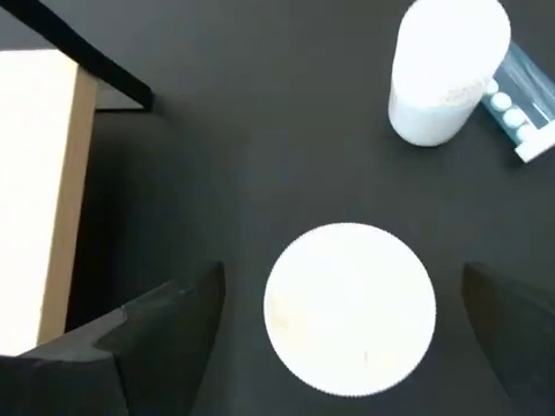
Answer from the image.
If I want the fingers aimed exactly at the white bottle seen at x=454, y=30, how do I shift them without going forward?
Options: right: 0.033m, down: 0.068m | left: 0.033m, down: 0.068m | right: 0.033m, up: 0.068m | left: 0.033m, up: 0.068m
right: 0.033m, up: 0.068m
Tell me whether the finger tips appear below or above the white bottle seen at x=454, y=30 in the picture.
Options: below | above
below
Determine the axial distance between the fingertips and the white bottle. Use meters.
0.027m
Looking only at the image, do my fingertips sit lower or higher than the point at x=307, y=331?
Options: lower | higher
higher
